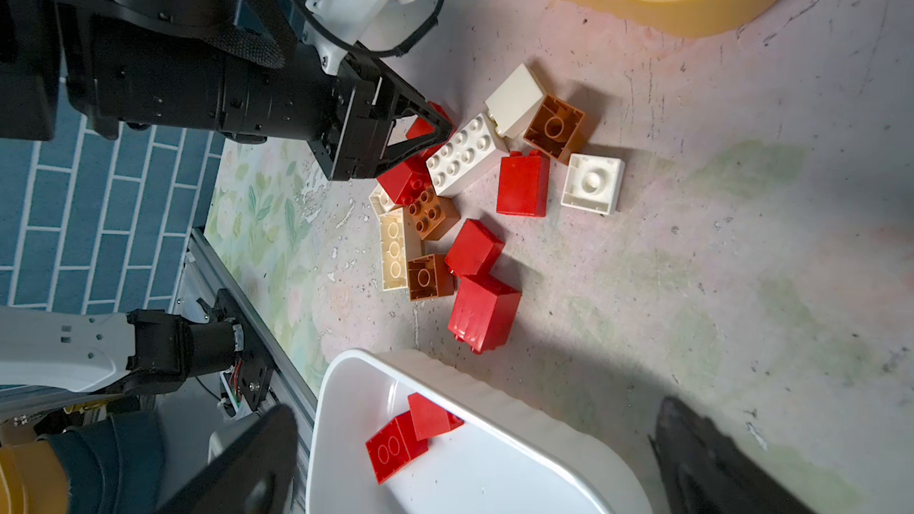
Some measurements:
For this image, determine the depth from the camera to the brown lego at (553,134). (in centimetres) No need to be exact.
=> 25 centimetres
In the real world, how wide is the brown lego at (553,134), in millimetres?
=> 36 millimetres
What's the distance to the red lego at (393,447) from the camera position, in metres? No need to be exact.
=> 0.29 metres
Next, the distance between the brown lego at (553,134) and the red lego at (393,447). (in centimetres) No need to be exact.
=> 26 centimetres
